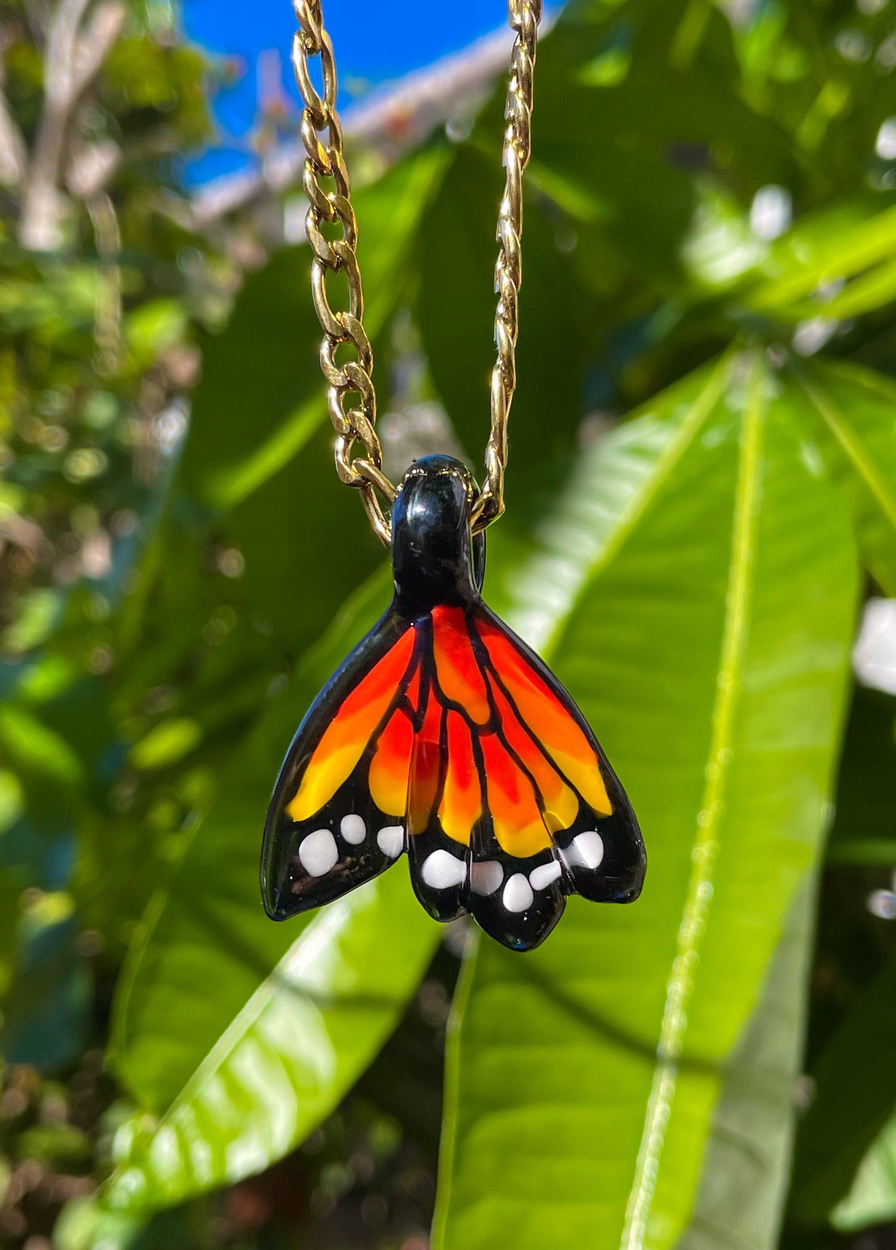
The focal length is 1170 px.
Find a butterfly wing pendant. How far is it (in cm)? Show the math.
Location: (449, 753)
Edges: (408, 471), (494, 937)
Apparent span = sqrt((494 - 408)^2 + (937 - 471)^2) = 474 px
Physical span: about 4.3 cm
Distance from the camera = focal length * physical span / apparent span = 1170 * 4.3 / 474 = 10.6 cm
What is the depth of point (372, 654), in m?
0.108
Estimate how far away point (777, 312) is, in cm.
15.5
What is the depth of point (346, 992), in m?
0.131
